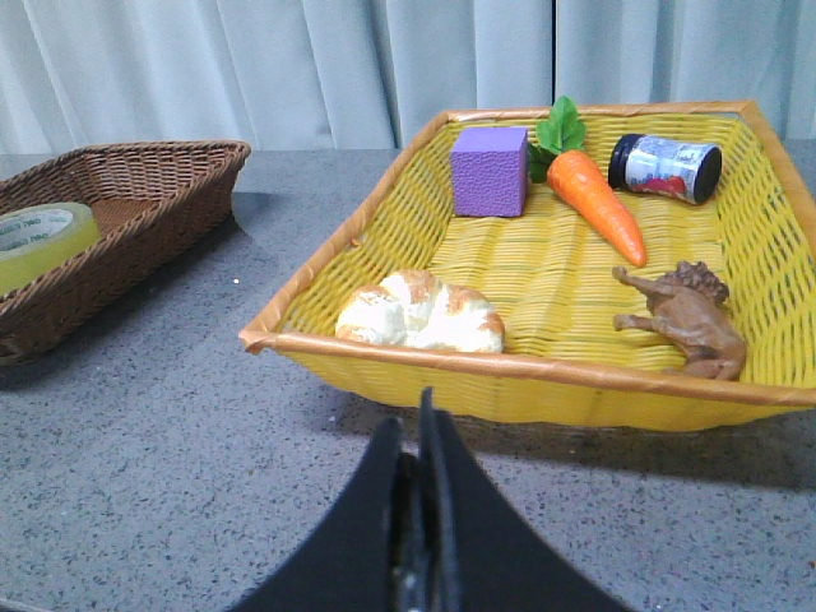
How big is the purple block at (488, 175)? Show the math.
Physical size ≈ 7.8 cm
Opposite edges: (488, 128), (488, 216)
Size in pixels = 216 - 128 = 88 px
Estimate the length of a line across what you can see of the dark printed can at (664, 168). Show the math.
Physical size ≈ 4.4 cm
Opposite edges: (660, 193), (670, 139)
Size in pixels = sqrt((670 - 660)^2 + (193 - 139)^2) = 55 px
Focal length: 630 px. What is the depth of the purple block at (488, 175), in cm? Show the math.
Distance from the camera = focal length * physical size / size in pixels = 630 * 7.8 / 88 = 55.8 cm
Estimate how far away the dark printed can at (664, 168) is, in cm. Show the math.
Distance from the camera = focal length * physical size / size in pixels = 630 * 4.4 / 55 = 50.4 cm
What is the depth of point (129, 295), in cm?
53.4
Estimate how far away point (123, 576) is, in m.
0.29
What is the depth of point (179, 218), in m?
0.55
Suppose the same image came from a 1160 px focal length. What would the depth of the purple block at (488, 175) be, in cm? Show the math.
Distance from the camera = focal length * physical size / size in pixels = 1160 * 7.8 / 88 = 102.8 cm
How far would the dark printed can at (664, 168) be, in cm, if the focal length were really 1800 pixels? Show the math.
Distance from the camera = focal length * physical size / size in pixels = 1800 * 4.4 / 55 = 144.0 cm
